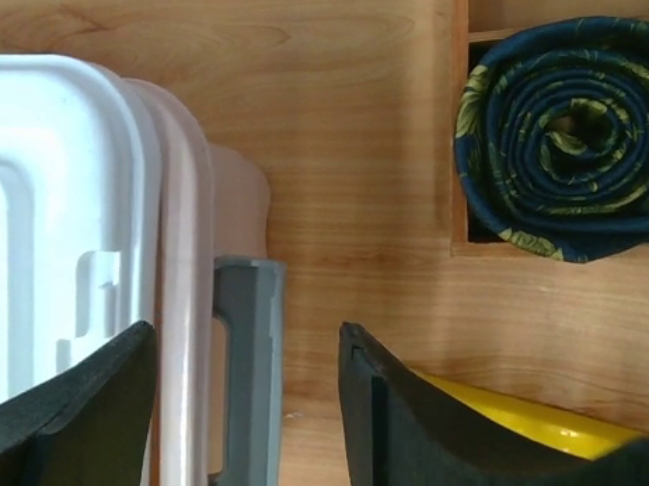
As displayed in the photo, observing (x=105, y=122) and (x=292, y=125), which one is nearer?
(x=105, y=122)

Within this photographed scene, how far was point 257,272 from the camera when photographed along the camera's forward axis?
20.0 centimetres

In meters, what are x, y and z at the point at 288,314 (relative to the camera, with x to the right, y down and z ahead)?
(-0.020, 0.039, 0.326)

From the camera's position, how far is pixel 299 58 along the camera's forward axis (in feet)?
1.013

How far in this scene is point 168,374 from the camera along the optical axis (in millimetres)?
181

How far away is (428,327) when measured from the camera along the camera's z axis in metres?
0.310

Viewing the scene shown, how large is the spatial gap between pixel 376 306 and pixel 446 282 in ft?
0.122

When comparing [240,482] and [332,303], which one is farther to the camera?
[332,303]

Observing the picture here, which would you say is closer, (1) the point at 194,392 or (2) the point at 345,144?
(1) the point at 194,392

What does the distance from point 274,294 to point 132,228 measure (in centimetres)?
5.2

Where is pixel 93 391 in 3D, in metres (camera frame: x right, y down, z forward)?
(-0.037, 0.024, 0.093)

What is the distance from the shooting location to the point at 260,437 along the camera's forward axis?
0.672 ft

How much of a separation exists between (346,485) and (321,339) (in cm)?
8.3

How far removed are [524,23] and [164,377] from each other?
22.0 cm

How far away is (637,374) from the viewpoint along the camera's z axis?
0.290m

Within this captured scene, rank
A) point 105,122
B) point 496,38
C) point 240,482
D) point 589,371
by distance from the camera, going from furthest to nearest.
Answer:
point 589,371 > point 496,38 > point 240,482 > point 105,122

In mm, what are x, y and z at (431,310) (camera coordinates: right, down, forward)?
(53, 34, 309)

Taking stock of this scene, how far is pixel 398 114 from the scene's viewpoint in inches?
11.86

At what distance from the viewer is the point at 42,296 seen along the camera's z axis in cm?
17.3

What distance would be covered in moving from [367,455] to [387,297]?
0.705 feet

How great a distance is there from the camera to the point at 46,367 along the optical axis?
0.573ft

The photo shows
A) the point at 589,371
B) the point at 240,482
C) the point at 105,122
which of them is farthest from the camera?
the point at 589,371

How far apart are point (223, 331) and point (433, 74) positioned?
16.7 centimetres
